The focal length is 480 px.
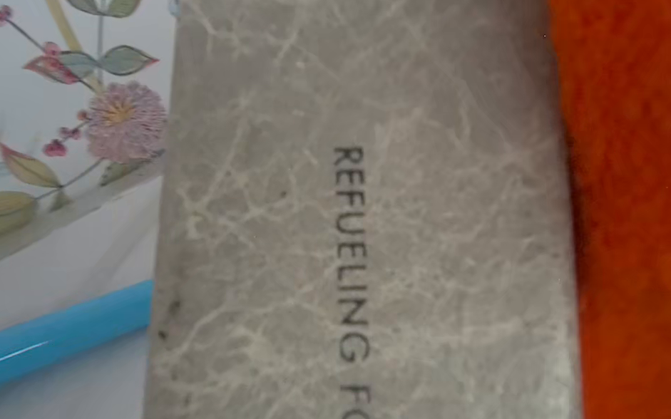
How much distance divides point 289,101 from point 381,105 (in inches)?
0.61

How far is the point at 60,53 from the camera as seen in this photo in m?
0.45

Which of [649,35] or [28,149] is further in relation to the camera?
[28,149]

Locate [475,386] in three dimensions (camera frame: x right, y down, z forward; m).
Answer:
(0.021, 0.025, 0.069)

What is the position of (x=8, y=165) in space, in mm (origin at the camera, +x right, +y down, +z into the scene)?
(-294, -35, 451)

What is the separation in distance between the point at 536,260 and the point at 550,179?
1.3 cm

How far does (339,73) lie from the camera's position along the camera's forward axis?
0.08 m

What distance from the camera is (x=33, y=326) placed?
349 mm

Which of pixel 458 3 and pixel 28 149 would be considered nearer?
pixel 458 3

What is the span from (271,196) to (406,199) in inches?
0.85

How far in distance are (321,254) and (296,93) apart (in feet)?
0.09

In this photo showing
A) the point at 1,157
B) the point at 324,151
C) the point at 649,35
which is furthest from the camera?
the point at 1,157

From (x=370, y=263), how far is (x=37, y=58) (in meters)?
0.46

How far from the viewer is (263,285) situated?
7.5cm

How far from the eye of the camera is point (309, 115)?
0.269 feet

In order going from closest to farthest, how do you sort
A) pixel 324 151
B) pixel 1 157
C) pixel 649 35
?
pixel 649 35, pixel 324 151, pixel 1 157

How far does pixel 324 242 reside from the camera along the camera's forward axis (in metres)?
0.08

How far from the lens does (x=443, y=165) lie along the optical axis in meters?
0.08

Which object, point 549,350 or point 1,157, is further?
point 1,157

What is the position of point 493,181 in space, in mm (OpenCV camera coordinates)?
(26, -4, 77)

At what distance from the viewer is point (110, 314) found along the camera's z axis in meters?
0.37

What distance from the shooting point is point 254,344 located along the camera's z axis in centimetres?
7.2

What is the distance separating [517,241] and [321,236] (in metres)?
0.03
